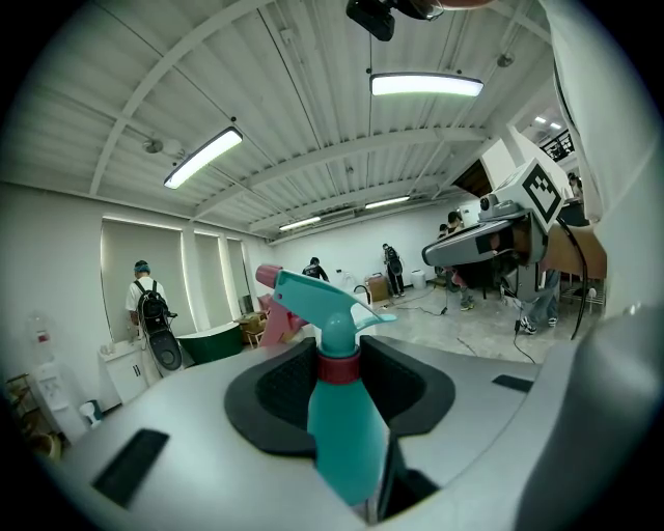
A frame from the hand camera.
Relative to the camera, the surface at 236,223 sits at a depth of 11.1 ft.
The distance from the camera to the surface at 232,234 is 11.7 ft.
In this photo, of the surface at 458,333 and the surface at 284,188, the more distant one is the surface at 284,188.
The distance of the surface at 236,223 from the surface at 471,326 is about 16.3 ft.
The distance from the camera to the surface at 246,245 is 13.0 ft.
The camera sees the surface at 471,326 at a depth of 5.4 ft.
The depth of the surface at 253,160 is 5.8 ft.
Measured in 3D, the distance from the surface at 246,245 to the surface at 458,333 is 16.0 ft.
